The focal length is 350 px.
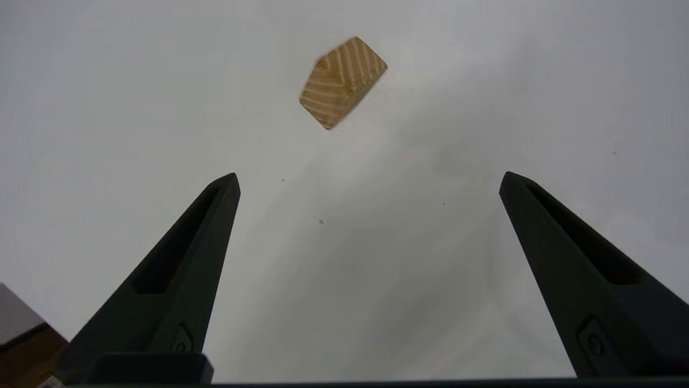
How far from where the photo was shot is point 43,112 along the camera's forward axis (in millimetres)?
219

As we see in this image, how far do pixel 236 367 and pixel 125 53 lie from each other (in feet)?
0.69

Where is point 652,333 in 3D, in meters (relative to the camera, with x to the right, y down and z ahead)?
(0.055, 0.024, 0.062)

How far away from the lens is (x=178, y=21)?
0.20 m

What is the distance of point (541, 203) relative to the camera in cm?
10.1

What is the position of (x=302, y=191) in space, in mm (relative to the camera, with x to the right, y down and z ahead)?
(-28, -4, 208)

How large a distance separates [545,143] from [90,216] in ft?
0.93

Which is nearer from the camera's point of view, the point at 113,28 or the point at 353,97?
the point at 353,97

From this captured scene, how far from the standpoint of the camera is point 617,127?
0.18 m

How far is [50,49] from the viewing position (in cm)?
21.2

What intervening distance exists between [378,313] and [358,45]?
157mm

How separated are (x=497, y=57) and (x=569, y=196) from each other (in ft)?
0.28

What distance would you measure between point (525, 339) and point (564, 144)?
11.6 cm

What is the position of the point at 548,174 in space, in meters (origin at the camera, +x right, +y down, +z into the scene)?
(0.110, -0.013, 0.191)

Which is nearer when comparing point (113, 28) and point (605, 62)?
point (605, 62)

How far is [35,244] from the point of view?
0.769ft

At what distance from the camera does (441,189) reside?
19.9cm

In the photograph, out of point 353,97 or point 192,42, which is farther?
point 192,42

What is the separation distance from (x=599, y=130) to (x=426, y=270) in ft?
0.40

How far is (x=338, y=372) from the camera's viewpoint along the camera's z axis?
0.22m

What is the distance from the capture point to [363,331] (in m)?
0.22
